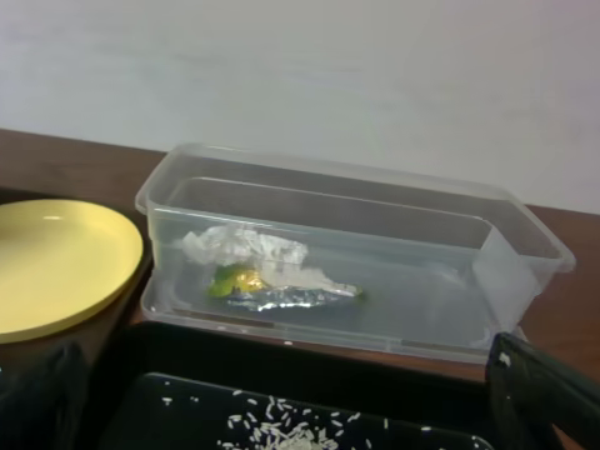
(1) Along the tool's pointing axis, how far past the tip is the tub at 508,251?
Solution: About 0.240 m.
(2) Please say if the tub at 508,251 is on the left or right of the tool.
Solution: Looks like right.
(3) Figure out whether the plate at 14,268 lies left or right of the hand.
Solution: Should be left.
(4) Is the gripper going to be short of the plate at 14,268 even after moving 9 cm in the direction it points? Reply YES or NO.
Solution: YES
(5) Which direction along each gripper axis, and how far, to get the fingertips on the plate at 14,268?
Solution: It's 0.231 m left, 0.109 m down and 0.228 m forward in the gripper's frame.
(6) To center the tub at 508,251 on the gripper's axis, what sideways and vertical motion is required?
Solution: To line the gripper up with the tub at 508,251 in its own frame, it should move 0.199 m right and 0.098 m down.
